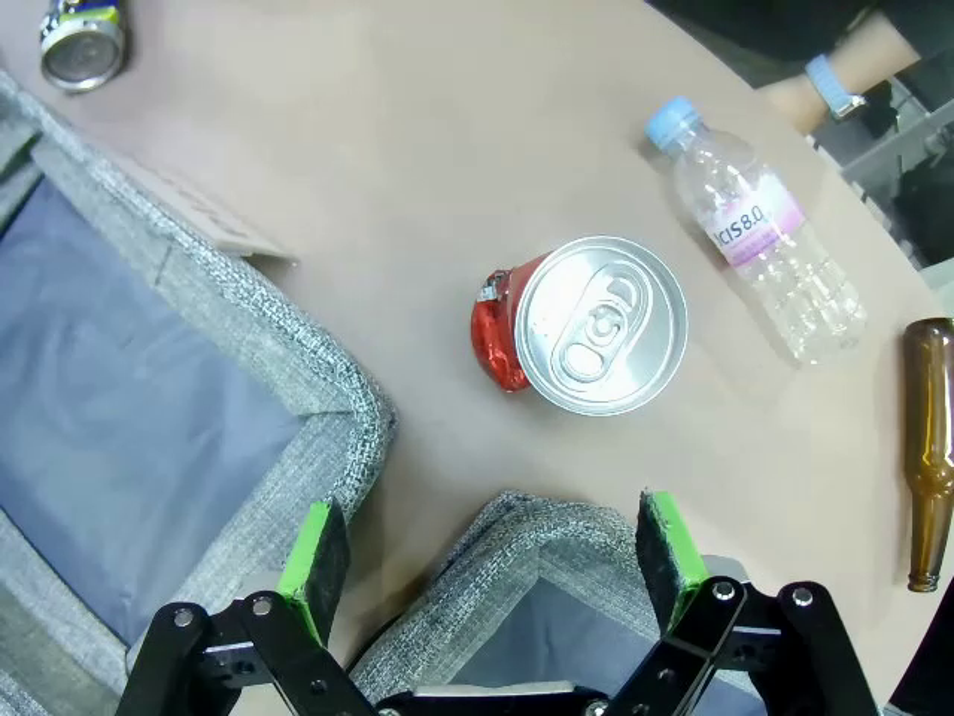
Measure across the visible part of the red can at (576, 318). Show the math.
True size ~ 4.9 cm
Edges: (551, 253), (614, 414)
Size in the image = sqrt((614 - 551)**2 + (414 - 253)**2) = 173 px
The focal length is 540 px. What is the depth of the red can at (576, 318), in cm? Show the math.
Distance = focal length * true size / size in the image = 540 * 4.9 / 173 = 15.3 cm
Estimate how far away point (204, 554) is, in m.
0.217
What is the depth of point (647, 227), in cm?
28.9
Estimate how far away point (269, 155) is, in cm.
26.0
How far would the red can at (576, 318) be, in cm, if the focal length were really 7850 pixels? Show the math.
Distance = focal length * true size / size in the image = 7850 * 4.9 / 173 = 222.3 cm
